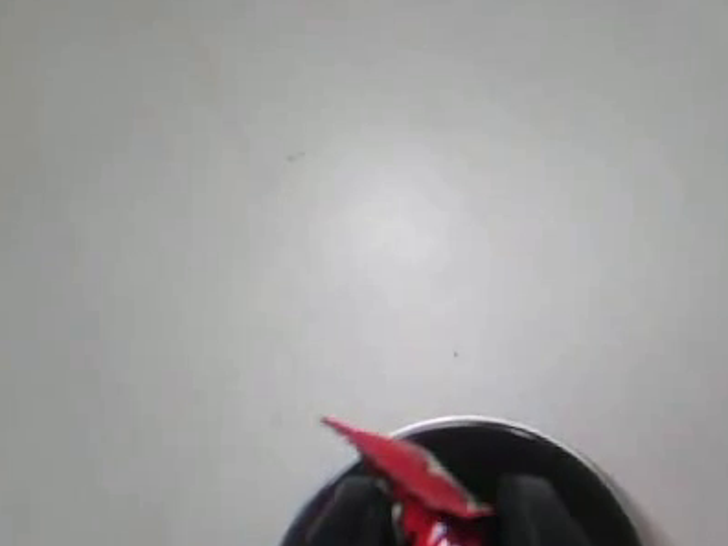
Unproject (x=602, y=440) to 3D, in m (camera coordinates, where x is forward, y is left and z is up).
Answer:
(0.220, -0.059, -0.042)

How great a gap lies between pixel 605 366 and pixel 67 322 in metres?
0.182

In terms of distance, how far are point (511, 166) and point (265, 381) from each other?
98 mm

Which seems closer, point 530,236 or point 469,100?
point 530,236

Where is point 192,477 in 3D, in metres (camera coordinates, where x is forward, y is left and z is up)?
(0.263, 0.049, -0.058)

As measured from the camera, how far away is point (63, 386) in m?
0.300

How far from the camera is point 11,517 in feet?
0.925

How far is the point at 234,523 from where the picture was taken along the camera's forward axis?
0.821ft

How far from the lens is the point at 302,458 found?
0.252 meters

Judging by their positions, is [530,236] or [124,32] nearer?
[530,236]

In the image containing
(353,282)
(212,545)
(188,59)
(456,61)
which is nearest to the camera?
(212,545)

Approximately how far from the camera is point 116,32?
38.8 centimetres

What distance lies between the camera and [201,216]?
31.5cm

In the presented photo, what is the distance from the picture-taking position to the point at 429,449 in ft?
0.521

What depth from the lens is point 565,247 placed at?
0.251 meters

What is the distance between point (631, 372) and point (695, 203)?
5.2 cm

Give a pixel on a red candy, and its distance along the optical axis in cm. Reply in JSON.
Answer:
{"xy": [414, 477], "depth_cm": 11.2}
